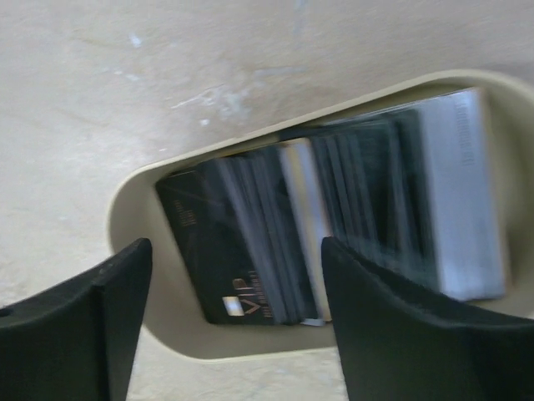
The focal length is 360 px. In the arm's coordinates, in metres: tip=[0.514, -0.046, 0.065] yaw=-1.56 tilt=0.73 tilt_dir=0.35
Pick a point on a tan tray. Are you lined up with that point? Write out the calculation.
Tan tray: at (533, 160)
Where the gripper would land if lowered straight down: (248, 230)
Gap right in the image: about 0.117 m
Gap up in the image: about 0.033 m
Image right, in the arm's axes = (cos(yaw), sin(yaw)) = (cos(-1.56), sin(-1.56)) = (0.011, -1.000)
Image up, in the arm's axes = (-sin(yaw), cos(yaw)) = (1.000, 0.011)
Move = gap right * image right + gap up * image up = 0.117 * (0.011, -1.000) + 0.033 * (1.000, 0.011) = (0.034, -0.117) m
Goal = tip + move = (0.514, -0.046) + (0.034, -0.117) = (0.548, -0.163) m
Length of the move = sqrt(0.034^2 + (-0.117)^2) = 0.122 m
Lined up (within 0.02 m)? 0.122 >= 0.02, so no
